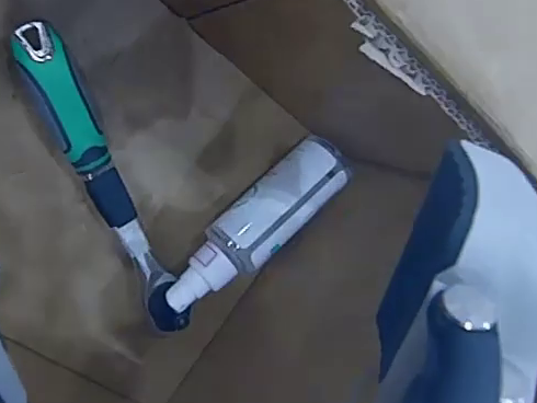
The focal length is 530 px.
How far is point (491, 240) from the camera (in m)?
0.091
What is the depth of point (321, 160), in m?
0.338
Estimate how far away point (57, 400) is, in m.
0.302
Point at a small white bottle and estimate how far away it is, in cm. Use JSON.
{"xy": [274, 209], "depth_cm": 32.7}
